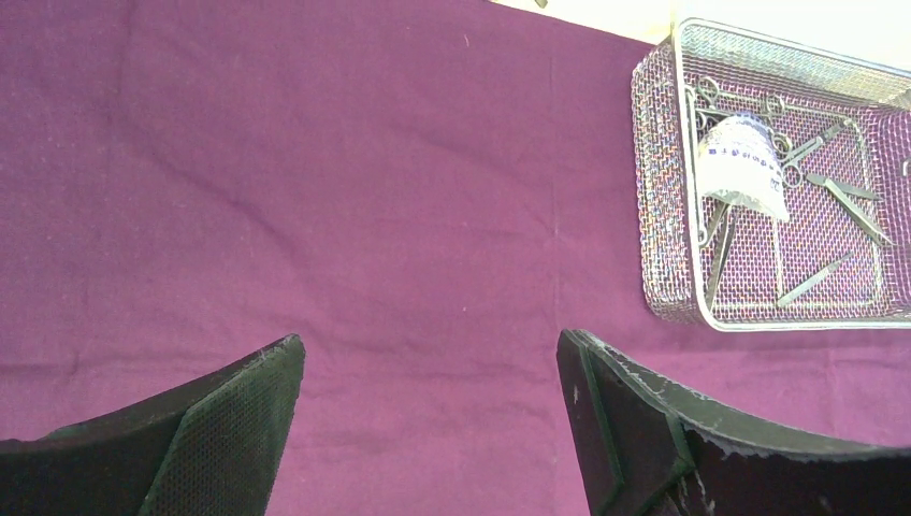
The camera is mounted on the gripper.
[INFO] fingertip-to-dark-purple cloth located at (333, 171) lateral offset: 0.082 meters left
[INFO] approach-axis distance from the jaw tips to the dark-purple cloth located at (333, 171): 0.183 meters
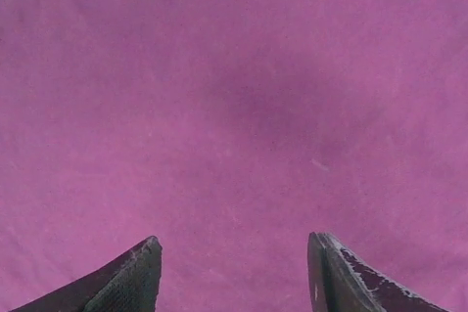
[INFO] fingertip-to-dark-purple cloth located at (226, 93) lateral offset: 0.010 meters left
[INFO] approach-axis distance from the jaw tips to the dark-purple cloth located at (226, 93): 0.091 meters
